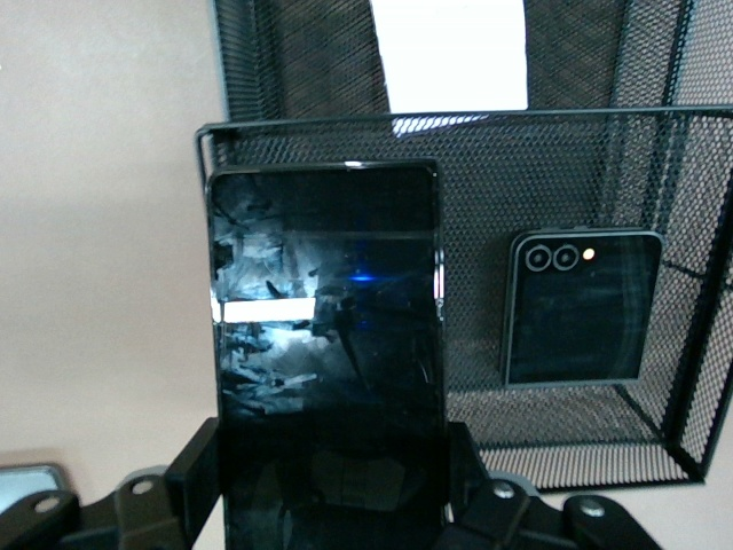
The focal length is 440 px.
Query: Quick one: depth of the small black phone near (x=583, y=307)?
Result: About 221 millimetres.
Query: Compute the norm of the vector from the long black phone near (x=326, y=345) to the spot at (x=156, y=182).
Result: About 257 millimetres.
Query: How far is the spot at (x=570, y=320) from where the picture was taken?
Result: About 224 millimetres.
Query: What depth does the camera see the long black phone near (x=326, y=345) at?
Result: About 136 millimetres.
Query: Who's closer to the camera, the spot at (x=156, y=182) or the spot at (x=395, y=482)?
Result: The spot at (x=395, y=482).
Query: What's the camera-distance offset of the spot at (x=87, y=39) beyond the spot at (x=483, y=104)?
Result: About 61 millimetres.
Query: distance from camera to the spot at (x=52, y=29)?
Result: About 291 millimetres.
